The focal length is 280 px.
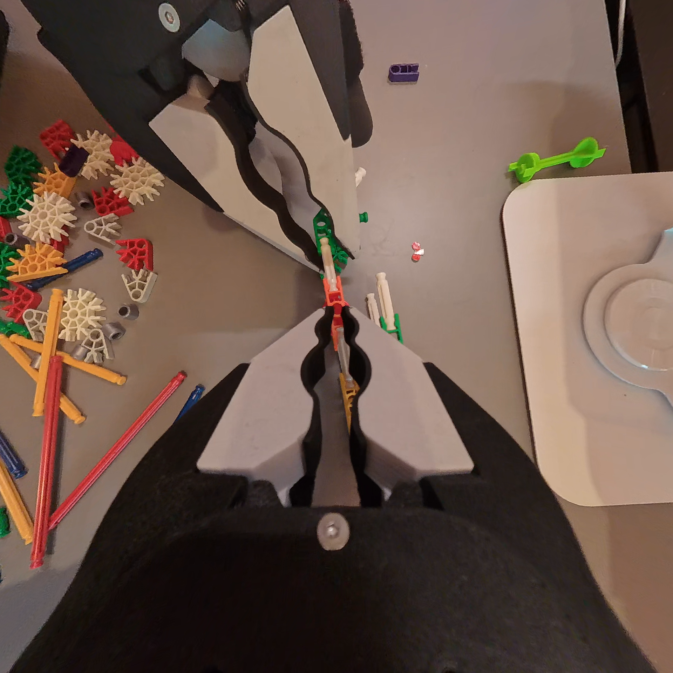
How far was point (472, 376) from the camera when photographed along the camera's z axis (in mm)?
197

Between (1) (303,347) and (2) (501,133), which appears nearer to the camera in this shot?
(1) (303,347)

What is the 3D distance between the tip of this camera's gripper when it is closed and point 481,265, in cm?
12.5

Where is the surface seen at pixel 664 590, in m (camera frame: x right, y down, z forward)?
(0.205, 0.159, 0.176)

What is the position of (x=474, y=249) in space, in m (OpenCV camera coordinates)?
(0.102, -0.064, 0.209)

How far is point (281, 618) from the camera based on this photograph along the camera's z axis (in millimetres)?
40

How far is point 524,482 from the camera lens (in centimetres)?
6.1

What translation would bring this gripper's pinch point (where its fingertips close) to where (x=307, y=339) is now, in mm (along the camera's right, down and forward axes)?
(-11, 16, -46)

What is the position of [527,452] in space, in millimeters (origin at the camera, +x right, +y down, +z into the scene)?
(128, 78, 190)

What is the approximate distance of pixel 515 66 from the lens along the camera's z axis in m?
0.228

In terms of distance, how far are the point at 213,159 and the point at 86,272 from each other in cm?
16.4

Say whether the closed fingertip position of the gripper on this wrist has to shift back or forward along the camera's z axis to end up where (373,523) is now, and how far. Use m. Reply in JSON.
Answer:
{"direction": "back", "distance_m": 0.102}

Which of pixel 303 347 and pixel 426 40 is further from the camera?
pixel 426 40

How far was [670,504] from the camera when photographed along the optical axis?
18.3 cm

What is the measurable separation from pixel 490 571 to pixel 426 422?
1.29 inches

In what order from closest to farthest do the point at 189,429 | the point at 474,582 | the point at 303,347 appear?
the point at 474,582 < the point at 189,429 < the point at 303,347

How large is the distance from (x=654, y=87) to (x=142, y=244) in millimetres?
416

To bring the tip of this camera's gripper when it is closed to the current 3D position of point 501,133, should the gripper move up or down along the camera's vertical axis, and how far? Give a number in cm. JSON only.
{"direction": "up", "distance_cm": 14.4}

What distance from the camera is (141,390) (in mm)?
198

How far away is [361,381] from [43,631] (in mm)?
86

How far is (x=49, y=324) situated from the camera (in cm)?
19.2

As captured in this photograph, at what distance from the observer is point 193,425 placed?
0.073m

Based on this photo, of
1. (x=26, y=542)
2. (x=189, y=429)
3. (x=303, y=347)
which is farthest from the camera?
(x=26, y=542)

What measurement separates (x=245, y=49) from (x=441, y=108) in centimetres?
18.0

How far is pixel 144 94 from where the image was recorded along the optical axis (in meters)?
0.103

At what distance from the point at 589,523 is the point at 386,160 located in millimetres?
289

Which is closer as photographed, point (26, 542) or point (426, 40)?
point (26, 542)
